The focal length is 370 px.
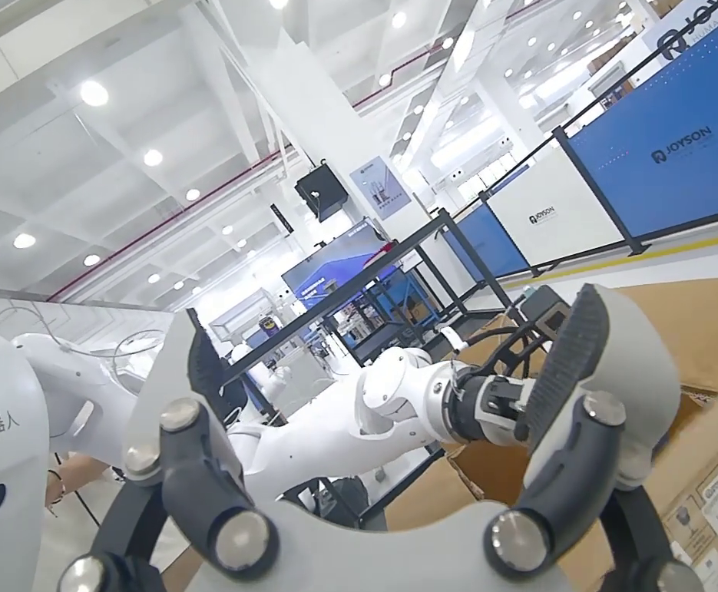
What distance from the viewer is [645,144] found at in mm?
2115

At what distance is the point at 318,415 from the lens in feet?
1.477

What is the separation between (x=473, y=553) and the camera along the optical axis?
5.9 centimetres

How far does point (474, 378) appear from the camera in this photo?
12.98 inches

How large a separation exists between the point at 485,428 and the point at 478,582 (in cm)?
24.7

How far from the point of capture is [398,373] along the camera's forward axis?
399mm

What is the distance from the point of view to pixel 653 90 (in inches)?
73.50

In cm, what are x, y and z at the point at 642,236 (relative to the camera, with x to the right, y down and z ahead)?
(213.0, -42.0, 252.3)

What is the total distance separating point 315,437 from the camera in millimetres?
442

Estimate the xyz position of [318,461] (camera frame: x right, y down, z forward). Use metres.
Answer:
(-0.047, 0.190, 0.443)

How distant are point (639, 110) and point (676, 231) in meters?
0.892

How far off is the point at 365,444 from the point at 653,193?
289.4 cm

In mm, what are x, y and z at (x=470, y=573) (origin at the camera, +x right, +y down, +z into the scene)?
(17, 43, 57)

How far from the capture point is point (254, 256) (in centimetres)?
544.8

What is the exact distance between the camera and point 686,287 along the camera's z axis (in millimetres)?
369

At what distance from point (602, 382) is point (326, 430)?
39.6 cm
